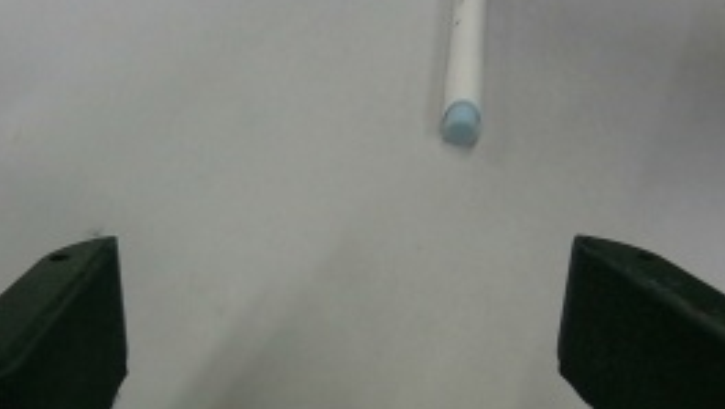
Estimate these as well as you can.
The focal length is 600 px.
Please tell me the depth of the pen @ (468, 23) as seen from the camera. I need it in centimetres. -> 21.8 centimetres.
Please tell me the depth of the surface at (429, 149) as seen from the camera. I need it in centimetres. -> 19.6 centimetres.
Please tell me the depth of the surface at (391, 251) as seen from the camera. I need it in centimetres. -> 17.1 centimetres.
